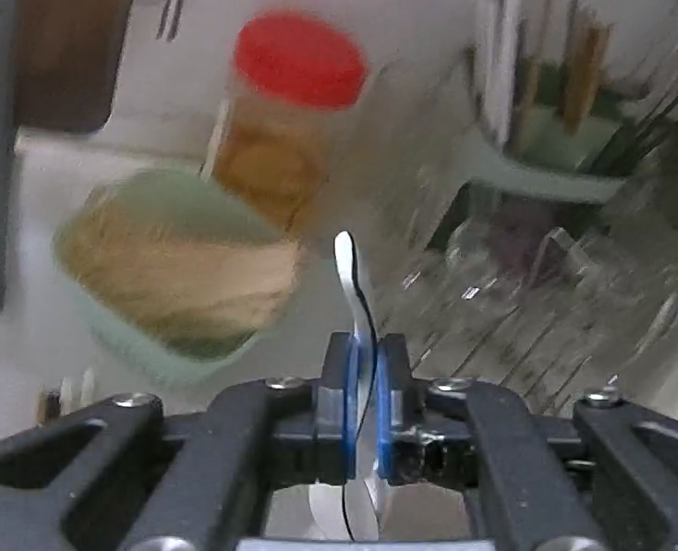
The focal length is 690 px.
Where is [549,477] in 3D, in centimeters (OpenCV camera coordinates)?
(2.4, 2.4, 7.6)

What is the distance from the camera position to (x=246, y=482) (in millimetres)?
80

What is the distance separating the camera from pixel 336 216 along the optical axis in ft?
1.825

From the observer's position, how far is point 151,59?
1.624 ft

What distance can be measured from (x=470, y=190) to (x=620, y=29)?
224 mm

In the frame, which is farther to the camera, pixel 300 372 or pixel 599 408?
pixel 300 372

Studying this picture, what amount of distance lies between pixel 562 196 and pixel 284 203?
21.5 cm

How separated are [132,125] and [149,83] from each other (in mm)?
46

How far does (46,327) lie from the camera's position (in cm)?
42.4

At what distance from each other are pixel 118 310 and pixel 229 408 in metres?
0.326

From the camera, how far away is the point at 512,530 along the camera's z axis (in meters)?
0.067

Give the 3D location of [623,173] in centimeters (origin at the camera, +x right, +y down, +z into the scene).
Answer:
(24.3, -8.4, 55.4)

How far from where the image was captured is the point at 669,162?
579mm

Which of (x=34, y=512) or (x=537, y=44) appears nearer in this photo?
(x=34, y=512)

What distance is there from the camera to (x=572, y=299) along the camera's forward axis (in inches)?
18.80

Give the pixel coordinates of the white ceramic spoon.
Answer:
(364, 361)

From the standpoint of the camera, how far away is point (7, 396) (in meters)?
0.381

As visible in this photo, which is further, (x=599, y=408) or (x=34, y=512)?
(x=599, y=408)
